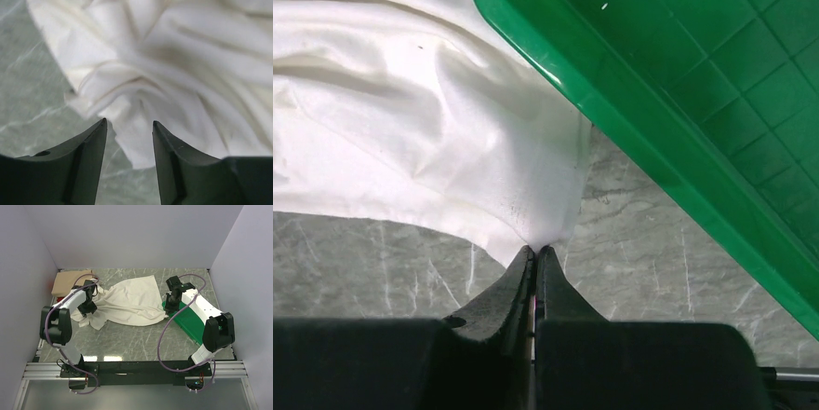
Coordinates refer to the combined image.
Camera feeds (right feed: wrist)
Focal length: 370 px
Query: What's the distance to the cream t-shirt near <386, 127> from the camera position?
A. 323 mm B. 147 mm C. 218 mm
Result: C
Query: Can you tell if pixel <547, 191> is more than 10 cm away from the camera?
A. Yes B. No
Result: A
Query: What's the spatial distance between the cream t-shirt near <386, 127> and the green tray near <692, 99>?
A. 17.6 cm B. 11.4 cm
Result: A
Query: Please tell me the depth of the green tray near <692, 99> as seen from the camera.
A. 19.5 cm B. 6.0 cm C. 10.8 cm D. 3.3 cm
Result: A
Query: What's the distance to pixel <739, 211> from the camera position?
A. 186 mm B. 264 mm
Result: A
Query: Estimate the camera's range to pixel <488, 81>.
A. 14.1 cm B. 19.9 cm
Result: B
